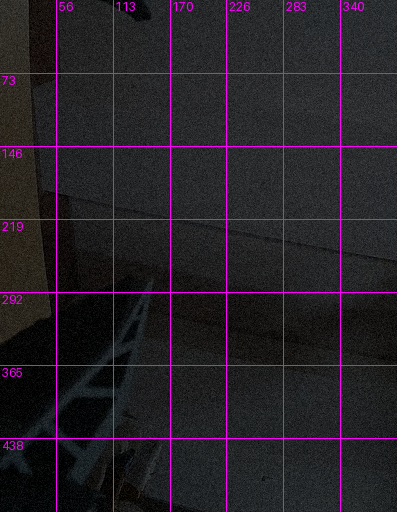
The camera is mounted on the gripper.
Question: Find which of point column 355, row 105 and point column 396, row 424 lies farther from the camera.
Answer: point column 396, row 424

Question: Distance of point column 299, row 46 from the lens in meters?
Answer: 1.32 m

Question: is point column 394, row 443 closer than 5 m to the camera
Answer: yep

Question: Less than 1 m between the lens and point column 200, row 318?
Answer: nope

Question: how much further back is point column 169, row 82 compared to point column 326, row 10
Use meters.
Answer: 0.35 m

